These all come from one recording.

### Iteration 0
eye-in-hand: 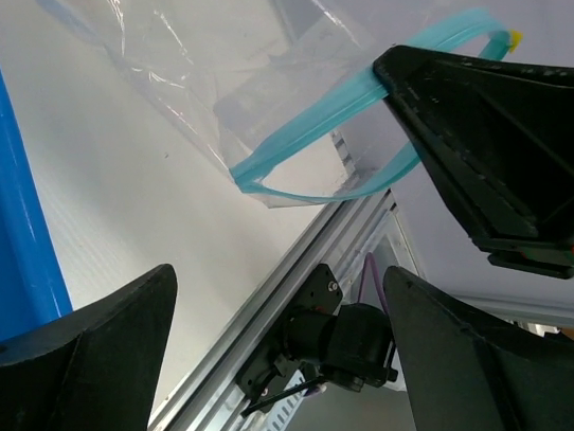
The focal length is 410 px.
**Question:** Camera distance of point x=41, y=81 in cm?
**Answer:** From the viewpoint of this photo, point x=41, y=81 is 33.1 centimetres away.

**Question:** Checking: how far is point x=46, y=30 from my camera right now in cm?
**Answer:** The camera sees point x=46, y=30 at a depth of 33.4 centimetres.

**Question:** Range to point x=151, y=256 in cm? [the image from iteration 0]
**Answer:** The estimated depth of point x=151, y=256 from the camera is 39.8 centimetres.


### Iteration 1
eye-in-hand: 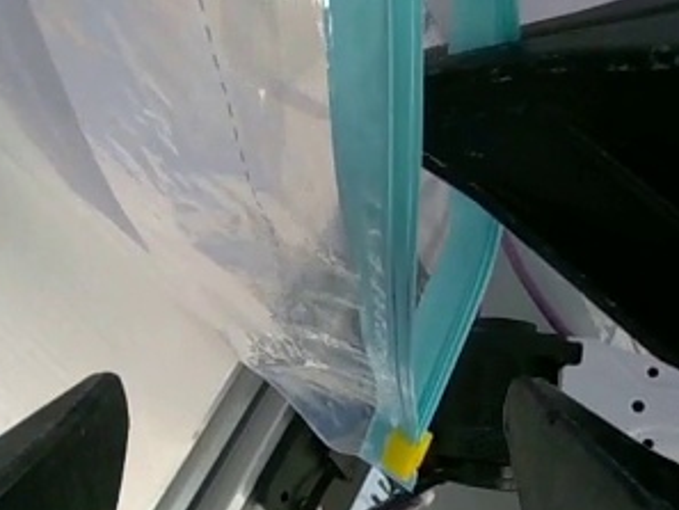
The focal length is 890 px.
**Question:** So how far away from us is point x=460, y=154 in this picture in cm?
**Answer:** In camera coordinates, point x=460, y=154 has a depth of 17.1 centimetres.

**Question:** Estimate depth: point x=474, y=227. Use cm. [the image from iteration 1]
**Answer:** Seen from the camera, point x=474, y=227 lies at a depth of 18.3 centimetres.


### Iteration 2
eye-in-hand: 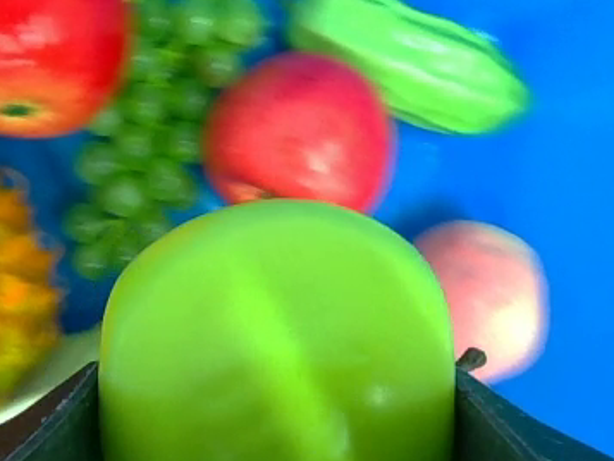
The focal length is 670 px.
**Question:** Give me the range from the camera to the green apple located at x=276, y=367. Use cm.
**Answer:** Along the camera's viewing axis, the green apple located at x=276, y=367 is 11.0 centimetres out.

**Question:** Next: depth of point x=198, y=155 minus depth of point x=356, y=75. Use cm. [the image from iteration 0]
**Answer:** From the viewpoint, point x=198, y=155 is farther than point x=356, y=75 by approximately 28.5 centimetres.


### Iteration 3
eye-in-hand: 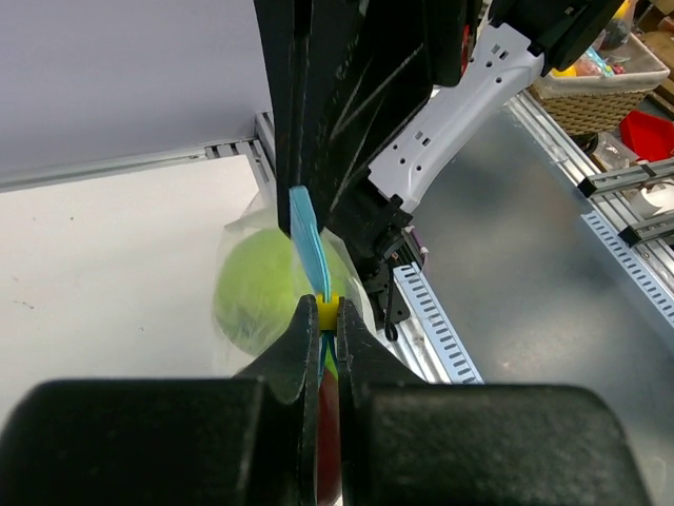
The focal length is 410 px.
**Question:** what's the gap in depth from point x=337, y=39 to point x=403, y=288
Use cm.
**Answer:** From the viewpoint, point x=403, y=288 is farther than point x=337, y=39 by approximately 44.1 centimetres.


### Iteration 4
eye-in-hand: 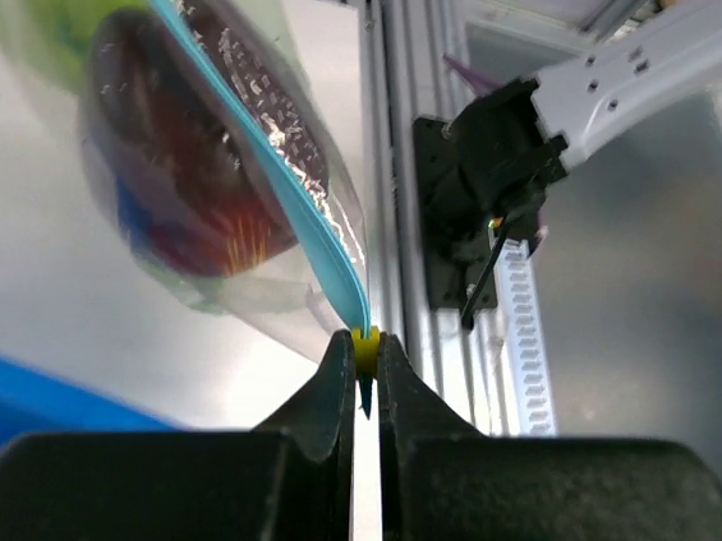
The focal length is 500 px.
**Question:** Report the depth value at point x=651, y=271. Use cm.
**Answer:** From where the picture was taken, point x=651, y=271 is about 55.3 centimetres away.

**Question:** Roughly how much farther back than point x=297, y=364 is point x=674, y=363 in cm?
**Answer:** Point x=674, y=363 is more remote from the camera than point x=297, y=364 by 12.9 centimetres.

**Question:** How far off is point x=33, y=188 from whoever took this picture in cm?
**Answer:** The z-distance from the camera to point x=33, y=188 is 37.0 centimetres.

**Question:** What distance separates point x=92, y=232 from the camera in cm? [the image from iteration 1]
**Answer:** The camera is separated from point x=92, y=232 by 42.4 centimetres.

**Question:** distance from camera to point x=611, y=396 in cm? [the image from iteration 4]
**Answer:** The depth of point x=611, y=396 is 47.7 centimetres.

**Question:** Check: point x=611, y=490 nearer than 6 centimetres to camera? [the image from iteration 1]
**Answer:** No

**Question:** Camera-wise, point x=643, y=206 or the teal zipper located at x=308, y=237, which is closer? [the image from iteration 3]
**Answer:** When point x=643, y=206 and the teal zipper located at x=308, y=237 are compared by distance to the camera, the closer is the teal zipper located at x=308, y=237.

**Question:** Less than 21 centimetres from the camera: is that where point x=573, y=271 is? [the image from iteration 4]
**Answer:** No

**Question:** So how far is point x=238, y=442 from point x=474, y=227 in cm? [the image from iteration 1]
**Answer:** The Euclidean distance from point x=238, y=442 to point x=474, y=227 measures 33.6 centimetres.

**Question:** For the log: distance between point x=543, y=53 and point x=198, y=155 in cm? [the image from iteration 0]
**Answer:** The 3D distance between point x=543, y=53 and point x=198, y=155 comes to 39.8 centimetres.

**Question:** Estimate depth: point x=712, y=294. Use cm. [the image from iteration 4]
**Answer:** Point x=712, y=294 sits 57.7 centimetres from the camera.

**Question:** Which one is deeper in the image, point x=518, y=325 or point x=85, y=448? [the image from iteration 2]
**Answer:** Of point x=85, y=448 and point x=518, y=325, the one farther from the camera is point x=518, y=325.

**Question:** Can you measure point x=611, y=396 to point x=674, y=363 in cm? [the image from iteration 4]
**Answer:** The vector from point x=611, y=396 to point x=674, y=363 has a length of 10.3 centimetres.

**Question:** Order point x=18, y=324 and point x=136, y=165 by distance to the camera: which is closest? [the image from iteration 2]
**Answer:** Of point x=18, y=324 and point x=136, y=165, the shallower in depth is point x=18, y=324.

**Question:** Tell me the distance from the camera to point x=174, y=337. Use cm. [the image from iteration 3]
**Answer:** The distance between the camera and point x=174, y=337 comes out to 46.5 centimetres.

